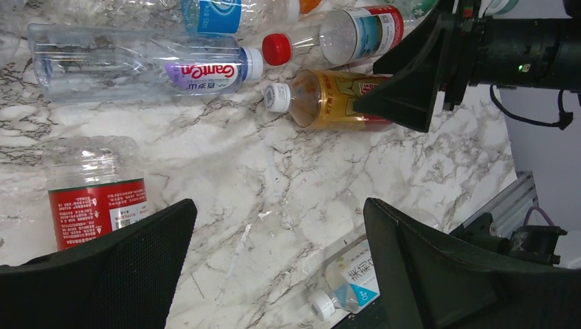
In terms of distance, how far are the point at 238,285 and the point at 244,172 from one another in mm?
122

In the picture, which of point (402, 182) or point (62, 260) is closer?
point (62, 260)

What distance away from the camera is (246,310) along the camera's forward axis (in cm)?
32.3

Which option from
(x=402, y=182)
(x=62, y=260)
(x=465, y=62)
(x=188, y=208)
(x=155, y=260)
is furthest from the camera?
(x=402, y=182)

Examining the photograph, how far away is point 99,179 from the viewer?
25.7 cm

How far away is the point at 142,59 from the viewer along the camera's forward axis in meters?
0.270

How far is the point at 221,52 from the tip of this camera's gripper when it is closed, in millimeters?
174

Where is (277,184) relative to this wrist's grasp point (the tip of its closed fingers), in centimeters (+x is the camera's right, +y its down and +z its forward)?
(-1.1, 0.0, 20.0)

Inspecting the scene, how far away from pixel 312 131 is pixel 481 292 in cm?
32.6

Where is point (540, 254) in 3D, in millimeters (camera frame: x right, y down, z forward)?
(362, 126, 430)

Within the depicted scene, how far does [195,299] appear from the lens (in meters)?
0.296

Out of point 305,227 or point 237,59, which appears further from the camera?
point 305,227

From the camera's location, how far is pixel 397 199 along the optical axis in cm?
45.8

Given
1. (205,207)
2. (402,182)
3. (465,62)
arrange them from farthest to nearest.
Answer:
1. (402,182)
2. (205,207)
3. (465,62)

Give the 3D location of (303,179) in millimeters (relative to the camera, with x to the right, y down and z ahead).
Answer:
(12, 13, 368)

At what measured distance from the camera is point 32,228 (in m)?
0.232

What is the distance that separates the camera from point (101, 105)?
25.9 cm

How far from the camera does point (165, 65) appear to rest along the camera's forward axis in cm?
24.4

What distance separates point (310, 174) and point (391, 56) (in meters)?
0.171

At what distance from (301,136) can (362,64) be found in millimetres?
152

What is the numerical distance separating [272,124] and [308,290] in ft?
0.681

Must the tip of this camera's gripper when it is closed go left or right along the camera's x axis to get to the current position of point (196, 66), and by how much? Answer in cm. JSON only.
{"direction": "left", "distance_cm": 7.5}

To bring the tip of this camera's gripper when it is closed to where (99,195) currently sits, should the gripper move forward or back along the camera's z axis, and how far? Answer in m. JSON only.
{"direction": "forward", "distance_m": 0.054}

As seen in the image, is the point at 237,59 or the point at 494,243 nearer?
the point at 237,59

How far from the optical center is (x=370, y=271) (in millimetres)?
343

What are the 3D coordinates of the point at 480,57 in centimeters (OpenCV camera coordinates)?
(16.2, -9.6, 25.4)

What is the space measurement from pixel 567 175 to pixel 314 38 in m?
0.655
